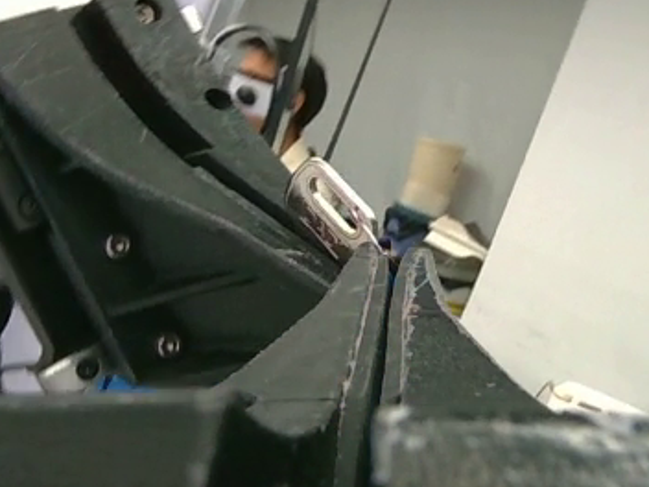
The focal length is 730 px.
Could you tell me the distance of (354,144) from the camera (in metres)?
3.803

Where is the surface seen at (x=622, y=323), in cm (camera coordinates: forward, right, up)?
(216.6, 91.6, -25.0)

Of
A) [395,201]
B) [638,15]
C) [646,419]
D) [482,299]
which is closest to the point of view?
[646,419]

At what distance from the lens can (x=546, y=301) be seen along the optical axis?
2412 millimetres

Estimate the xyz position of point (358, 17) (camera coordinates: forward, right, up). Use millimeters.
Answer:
(3968, 189, 1259)

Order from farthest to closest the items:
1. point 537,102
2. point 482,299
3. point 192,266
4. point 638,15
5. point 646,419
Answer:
point 537,102 → point 482,299 → point 638,15 → point 192,266 → point 646,419

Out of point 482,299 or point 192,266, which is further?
point 482,299

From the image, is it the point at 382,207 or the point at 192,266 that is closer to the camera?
the point at 192,266

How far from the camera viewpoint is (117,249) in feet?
0.635

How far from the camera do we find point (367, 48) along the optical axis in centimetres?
384.7

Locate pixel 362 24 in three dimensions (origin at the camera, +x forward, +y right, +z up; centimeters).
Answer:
(393.8, 20.8, 120.8)

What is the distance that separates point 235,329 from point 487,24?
324.9cm

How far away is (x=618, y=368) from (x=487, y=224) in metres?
0.961

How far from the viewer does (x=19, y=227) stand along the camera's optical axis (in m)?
0.193

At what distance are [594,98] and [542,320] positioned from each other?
2.566ft

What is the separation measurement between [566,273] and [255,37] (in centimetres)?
182.5

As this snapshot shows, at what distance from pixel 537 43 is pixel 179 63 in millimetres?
2985

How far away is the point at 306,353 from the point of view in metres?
0.092

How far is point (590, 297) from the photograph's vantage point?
2274mm

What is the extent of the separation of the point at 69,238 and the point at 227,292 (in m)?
0.043

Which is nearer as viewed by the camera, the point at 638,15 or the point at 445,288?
the point at 638,15

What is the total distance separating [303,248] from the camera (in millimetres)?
167

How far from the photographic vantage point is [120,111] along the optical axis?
18.2 centimetres
